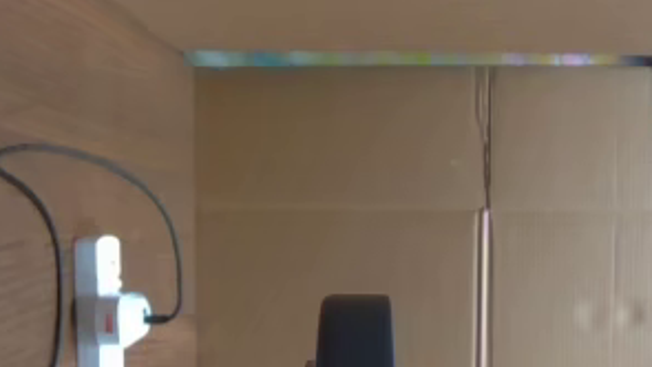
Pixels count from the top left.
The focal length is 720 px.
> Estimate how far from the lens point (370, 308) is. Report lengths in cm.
It's roughly 11cm from the lens.
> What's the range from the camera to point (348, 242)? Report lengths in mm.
Roughly 1078mm from the viewpoint.
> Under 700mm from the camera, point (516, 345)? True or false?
False.
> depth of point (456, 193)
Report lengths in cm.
Maybe 106cm.
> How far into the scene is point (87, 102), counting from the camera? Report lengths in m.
0.75m from the camera.
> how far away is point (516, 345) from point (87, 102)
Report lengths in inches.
Around 27in, point to point.
